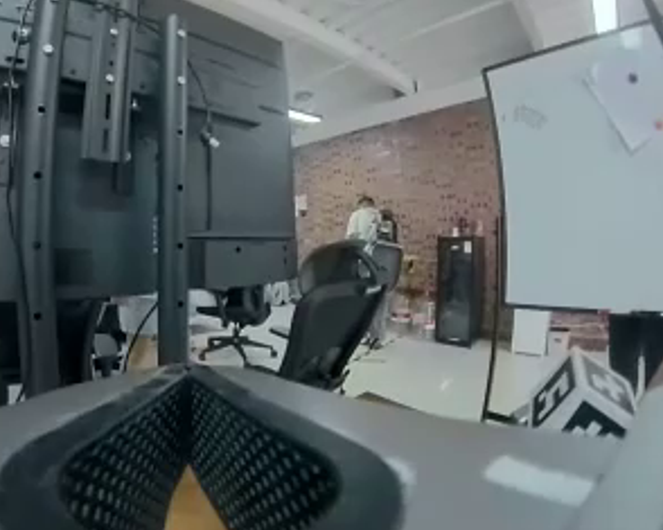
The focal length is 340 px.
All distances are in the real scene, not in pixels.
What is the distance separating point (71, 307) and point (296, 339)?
24.55 inches

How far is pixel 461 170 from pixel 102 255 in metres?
3.989

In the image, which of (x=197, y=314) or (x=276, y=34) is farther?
(x=197, y=314)

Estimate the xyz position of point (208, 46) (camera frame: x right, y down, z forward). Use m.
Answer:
(-0.239, -0.484, 0.618)

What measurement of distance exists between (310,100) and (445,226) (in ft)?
7.092

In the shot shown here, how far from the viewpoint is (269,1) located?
208.2cm

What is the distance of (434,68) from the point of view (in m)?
3.661

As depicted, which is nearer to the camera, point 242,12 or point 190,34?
point 190,34

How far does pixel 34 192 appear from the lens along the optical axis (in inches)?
11.36

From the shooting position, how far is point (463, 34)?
2.947 metres

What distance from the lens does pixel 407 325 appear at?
13.499 feet

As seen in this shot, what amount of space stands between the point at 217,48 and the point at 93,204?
47.4 centimetres

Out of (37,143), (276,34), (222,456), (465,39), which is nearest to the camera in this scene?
(222,456)

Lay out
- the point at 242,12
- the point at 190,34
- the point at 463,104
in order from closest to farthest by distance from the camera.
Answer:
the point at 190,34 < the point at 242,12 < the point at 463,104

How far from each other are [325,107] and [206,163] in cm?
405.7

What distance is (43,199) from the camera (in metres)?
0.300

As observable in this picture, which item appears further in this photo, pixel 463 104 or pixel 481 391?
pixel 463 104

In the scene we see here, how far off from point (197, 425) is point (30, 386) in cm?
39.1

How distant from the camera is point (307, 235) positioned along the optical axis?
15.333 feet

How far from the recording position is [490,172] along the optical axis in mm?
3718

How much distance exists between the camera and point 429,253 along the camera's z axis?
403.1 centimetres

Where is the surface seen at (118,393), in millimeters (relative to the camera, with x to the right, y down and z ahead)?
(-57, 40, 83)

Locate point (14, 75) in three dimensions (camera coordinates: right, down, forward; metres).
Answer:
(-0.409, -0.256, 0.273)
